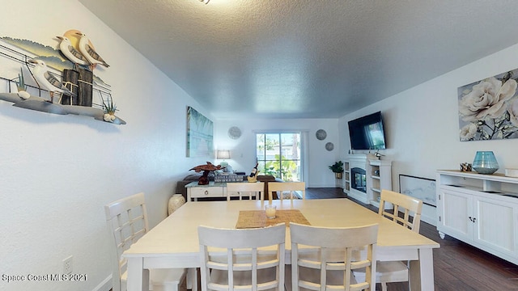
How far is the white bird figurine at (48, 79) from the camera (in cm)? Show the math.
Edge pixels: (28, 60), (74, 95)
True span ≈ 35.4 cm
Span in pixels = √((74 − 28)² + (95 − 60)²) = 58 px
Focal length ≈ 220 px
Distance from the camera = focal length × true span / span in pixels = 220 × 35.4 / 58 = 134.3 cm
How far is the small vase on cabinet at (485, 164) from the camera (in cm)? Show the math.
Edge pixels: (472, 164), (498, 164)
True span ≈ 31.5 cm
Span in pixels = 498 − 472 = 26 px
Distance from the camera = focal length × true span / span in pixels = 220 × 31.5 / 26 = 266.5 cm
